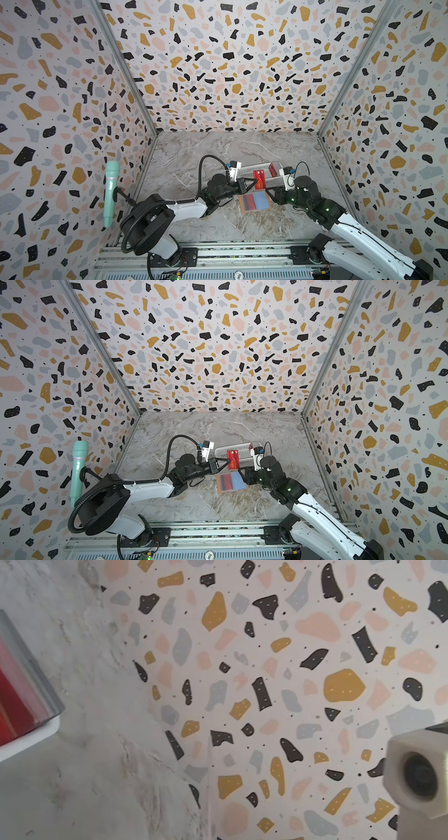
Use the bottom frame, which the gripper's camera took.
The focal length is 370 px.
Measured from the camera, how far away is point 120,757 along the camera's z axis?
1.480 feet

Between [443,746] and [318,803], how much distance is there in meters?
0.53

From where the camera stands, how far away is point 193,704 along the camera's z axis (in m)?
0.69

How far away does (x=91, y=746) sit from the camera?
16.09 inches

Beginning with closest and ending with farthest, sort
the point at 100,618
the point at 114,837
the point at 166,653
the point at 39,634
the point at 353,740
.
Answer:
the point at 114,837
the point at 39,634
the point at 100,618
the point at 353,740
the point at 166,653

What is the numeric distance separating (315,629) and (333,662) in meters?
0.06

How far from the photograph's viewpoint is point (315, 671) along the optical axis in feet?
2.12

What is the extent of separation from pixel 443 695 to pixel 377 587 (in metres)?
0.19

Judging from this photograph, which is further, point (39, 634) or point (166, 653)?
point (166, 653)

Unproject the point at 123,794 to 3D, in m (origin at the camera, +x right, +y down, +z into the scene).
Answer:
(-0.120, 0.107, 0.421)

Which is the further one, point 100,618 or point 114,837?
point 100,618

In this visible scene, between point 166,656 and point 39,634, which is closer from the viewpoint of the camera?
point 39,634

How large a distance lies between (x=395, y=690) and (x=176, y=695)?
0.38 metres

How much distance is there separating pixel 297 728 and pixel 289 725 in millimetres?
15

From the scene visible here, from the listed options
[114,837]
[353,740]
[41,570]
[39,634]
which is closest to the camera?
[114,837]

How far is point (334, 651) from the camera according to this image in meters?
0.64

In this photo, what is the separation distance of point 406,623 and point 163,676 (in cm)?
41.6

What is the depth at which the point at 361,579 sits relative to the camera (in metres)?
0.62

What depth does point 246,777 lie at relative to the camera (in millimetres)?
670

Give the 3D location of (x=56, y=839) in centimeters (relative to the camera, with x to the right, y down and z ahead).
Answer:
(-14.5, 11.3, 29.9)

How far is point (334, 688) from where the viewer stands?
0.64m

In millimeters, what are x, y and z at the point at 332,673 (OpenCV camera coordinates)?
(182, -37, 641)

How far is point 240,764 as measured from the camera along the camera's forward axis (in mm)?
672
